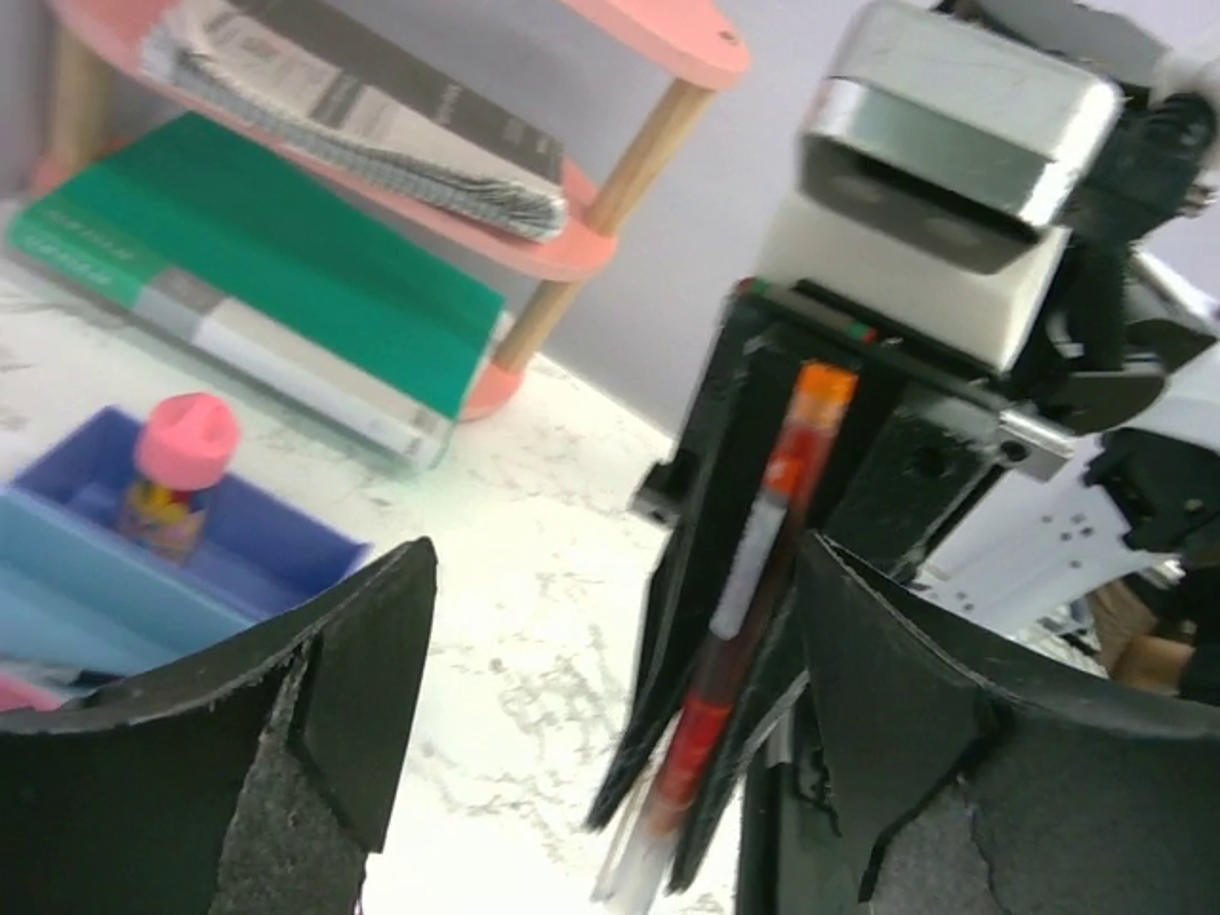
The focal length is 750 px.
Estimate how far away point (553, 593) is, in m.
0.608
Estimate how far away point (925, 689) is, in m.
0.085
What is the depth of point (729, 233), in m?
0.745
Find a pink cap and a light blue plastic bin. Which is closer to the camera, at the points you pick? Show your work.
Pink cap: pixel (193, 433), depth ≈ 36.8 cm
Light blue plastic bin: pixel (82, 605), depth ≈ 41.2 cm
Compare the depths: 36.8 < 41.2
Closer: pink cap
